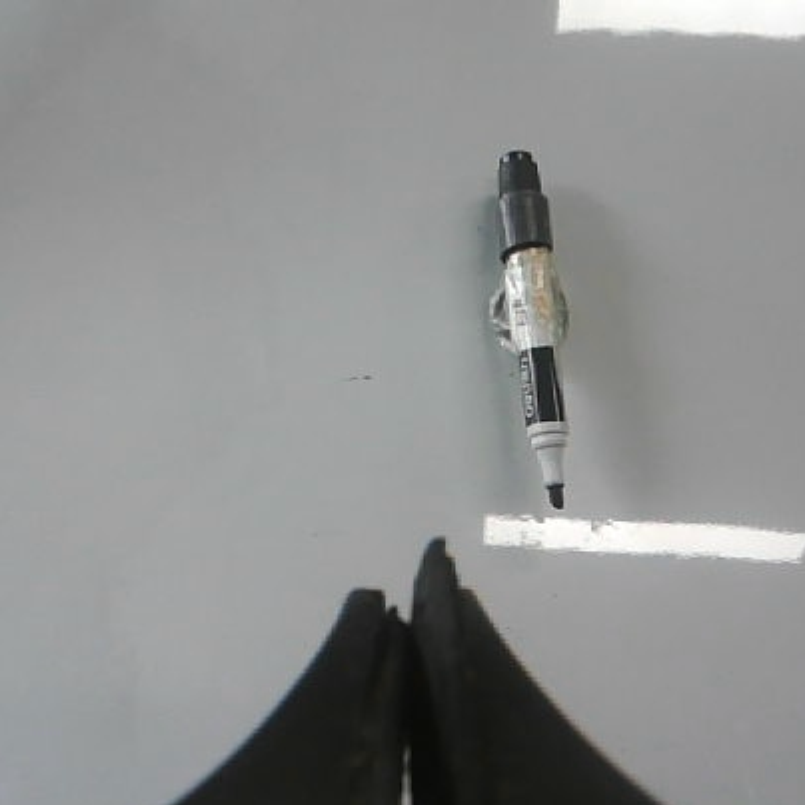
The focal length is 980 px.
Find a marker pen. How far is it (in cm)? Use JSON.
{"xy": [532, 340], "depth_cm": 35.2}
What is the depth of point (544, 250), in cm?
36.1
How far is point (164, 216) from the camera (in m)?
0.390
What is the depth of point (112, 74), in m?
0.400
